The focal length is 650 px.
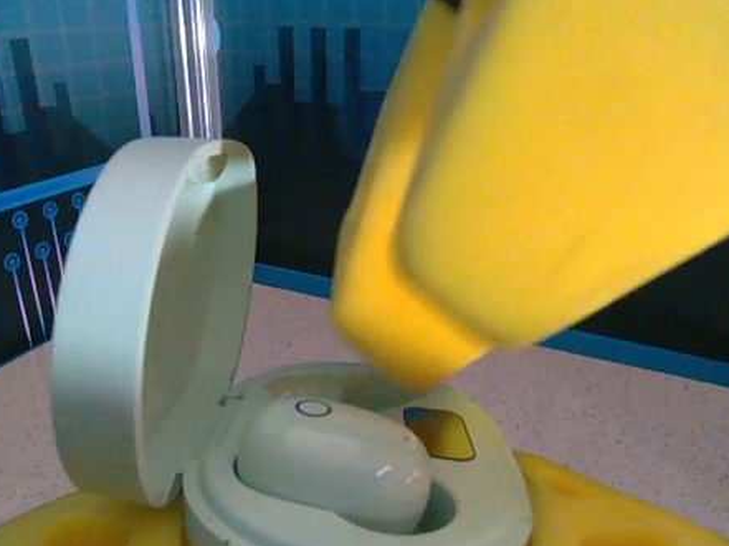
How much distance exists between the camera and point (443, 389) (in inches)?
3.77

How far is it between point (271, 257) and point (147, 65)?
11.28 inches

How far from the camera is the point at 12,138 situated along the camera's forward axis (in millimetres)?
606

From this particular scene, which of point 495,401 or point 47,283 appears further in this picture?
point 47,283

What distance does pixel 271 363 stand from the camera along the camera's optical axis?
0.626 metres

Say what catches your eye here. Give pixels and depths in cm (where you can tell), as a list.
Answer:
- lid (151, 318)
- pale teal-grey charging case (362, 541): 5.8 cm

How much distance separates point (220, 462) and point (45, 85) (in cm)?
66.8

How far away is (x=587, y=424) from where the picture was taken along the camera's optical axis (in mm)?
542

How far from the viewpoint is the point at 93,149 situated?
27.34 inches

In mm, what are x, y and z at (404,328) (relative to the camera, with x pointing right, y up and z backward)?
(4, -6, -71)

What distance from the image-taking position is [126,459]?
0.187 ft

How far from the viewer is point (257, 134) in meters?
0.805

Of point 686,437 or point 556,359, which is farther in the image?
point 556,359

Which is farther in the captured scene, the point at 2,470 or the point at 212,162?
the point at 2,470

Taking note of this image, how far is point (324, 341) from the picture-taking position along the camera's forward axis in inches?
26.21

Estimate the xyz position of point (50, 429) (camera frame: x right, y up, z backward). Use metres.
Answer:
(-0.261, -0.130, -0.527)

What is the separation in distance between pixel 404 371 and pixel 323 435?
0.045 ft

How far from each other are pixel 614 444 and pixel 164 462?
1.693ft
